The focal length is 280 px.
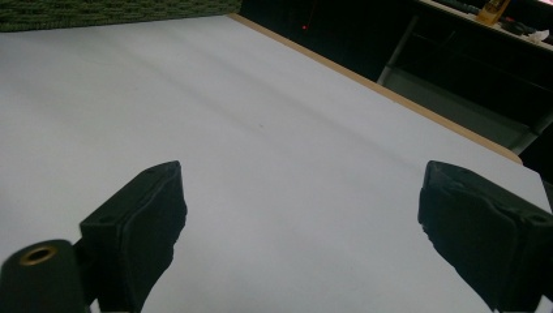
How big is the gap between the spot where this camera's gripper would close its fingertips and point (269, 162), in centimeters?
12.7

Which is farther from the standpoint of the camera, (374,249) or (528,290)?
(374,249)

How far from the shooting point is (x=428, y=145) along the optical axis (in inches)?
13.38

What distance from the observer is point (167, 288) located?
0.143 meters

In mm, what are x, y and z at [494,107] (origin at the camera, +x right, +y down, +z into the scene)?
(1162, -258, 1493)

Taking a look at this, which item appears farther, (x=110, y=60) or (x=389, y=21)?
(x=389, y=21)

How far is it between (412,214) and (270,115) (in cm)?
16.2

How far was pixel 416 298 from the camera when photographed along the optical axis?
0.179 meters

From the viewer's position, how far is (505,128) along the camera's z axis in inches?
57.71

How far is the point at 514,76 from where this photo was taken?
1.397 m

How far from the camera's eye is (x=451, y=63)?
1503mm

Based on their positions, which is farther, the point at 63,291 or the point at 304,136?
the point at 304,136

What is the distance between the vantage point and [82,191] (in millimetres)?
171

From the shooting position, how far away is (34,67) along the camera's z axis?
24.9 cm

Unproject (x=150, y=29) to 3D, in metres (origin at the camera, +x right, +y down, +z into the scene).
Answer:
(-0.168, -0.170, 0.377)

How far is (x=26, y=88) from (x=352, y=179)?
0.280 metres

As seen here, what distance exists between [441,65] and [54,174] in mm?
1781

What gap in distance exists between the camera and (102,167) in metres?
0.188

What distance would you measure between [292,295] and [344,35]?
70.30 inches

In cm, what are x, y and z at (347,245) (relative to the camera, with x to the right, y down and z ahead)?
(4.9, 6.2, 19.6)

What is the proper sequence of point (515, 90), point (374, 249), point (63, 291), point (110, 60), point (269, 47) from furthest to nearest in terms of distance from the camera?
1. point (515, 90)
2. point (269, 47)
3. point (110, 60)
4. point (374, 249)
5. point (63, 291)

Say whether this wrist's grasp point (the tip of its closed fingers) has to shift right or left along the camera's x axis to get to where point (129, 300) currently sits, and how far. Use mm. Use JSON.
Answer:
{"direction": "left", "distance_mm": 41}

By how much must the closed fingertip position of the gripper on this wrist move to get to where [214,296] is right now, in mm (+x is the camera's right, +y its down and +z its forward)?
(-41, 67, 34)

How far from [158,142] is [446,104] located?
68.48 inches

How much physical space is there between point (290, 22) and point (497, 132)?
1353 mm

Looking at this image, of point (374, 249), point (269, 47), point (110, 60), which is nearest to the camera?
point (374, 249)

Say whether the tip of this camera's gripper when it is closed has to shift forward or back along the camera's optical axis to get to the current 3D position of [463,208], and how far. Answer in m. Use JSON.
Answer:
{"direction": "back", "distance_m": 0.037}
